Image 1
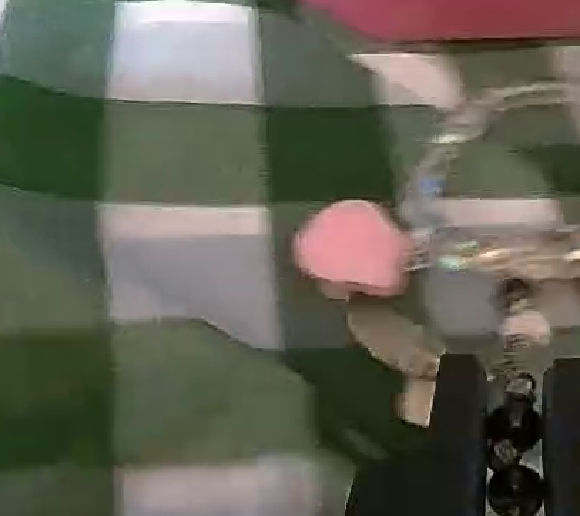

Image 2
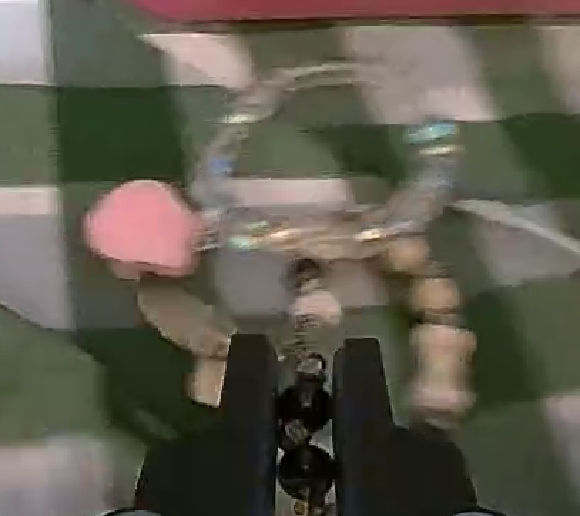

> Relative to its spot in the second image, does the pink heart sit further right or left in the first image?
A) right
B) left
A
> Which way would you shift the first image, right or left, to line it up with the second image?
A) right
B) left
B
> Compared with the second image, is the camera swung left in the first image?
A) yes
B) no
A
